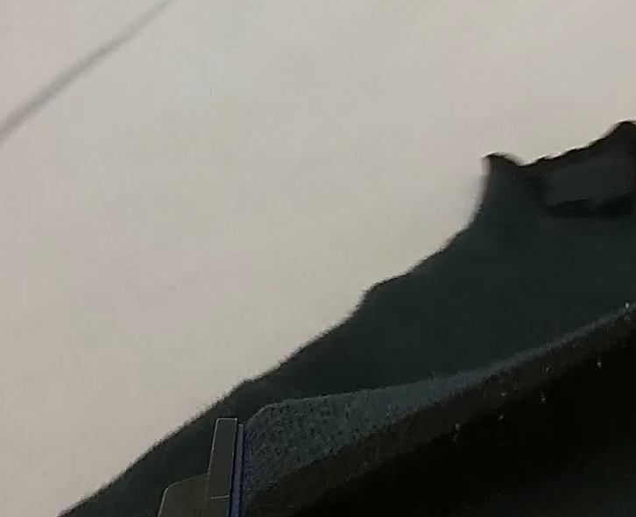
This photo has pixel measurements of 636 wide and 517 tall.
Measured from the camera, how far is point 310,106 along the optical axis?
1.235ft

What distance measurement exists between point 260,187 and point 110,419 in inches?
6.41

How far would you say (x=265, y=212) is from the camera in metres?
0.314

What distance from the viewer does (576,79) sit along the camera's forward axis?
382 millimetres

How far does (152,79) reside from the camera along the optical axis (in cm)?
42.5

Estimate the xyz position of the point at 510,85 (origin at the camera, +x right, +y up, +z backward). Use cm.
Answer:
(14.8, 13.2, -37.9)

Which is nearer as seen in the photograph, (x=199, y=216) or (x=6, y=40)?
(x=199, y=216)

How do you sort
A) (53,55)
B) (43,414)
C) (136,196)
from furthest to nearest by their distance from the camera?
(53,55), (136,196), (43,414)

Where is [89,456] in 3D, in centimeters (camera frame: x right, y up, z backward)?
(-10.6, -9.2, -22.6)

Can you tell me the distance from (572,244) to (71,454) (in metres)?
0.275

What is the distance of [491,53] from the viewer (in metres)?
0.409

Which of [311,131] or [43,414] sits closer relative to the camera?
[43,414]

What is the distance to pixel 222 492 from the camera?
9.0 cm

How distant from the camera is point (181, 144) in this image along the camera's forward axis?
1.192 ft

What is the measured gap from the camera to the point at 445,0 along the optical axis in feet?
1.574

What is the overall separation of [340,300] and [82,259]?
15.8 centimetres

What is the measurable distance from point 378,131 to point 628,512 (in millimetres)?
270
